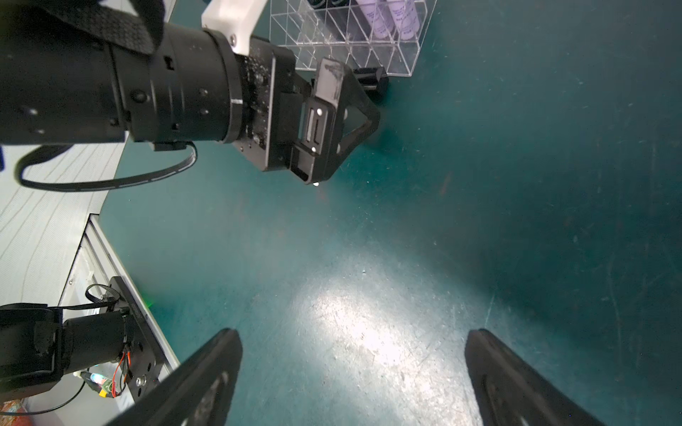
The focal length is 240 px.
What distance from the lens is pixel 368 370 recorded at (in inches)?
7.36

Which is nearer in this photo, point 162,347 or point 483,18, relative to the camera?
point 483,18

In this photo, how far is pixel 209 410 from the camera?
69mm

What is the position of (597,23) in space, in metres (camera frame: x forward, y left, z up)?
(0.154, -0.161, 0.112)

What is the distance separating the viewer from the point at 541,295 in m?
0.146

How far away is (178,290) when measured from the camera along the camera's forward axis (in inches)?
12.67

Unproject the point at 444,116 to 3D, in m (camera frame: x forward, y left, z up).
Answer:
(0.191, -0.077, 0.068)

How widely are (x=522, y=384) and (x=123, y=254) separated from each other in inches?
22.14

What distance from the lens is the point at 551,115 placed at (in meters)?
0.158

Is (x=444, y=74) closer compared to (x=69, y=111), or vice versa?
(x=69, y=111)

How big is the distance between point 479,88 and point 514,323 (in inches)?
6.11

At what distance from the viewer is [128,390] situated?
12.96 inches

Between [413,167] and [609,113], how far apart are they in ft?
0.389

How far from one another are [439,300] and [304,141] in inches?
5.46

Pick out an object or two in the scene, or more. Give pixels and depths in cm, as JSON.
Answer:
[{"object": "black lipstick", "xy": [373, 80], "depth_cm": 20.8}]

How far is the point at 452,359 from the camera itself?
16.2cm

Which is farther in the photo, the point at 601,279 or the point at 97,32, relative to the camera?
the point at 601,279

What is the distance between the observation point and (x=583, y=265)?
0.457ft
